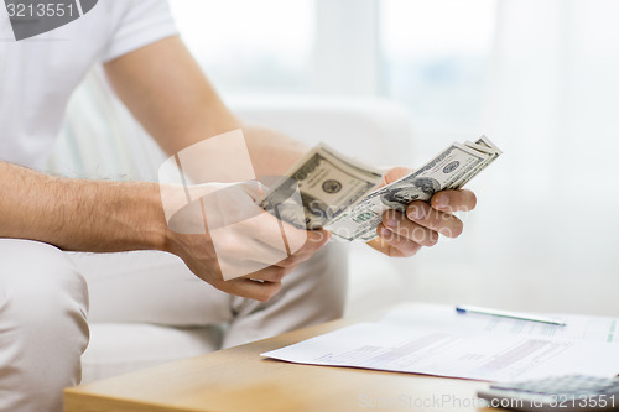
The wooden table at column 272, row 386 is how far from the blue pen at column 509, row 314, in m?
Somewhere around 0.42 meters.

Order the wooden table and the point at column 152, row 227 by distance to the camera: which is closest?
Pretty sure it's the wooden table.

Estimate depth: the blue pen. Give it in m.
I'd estimate 1.50 meters.

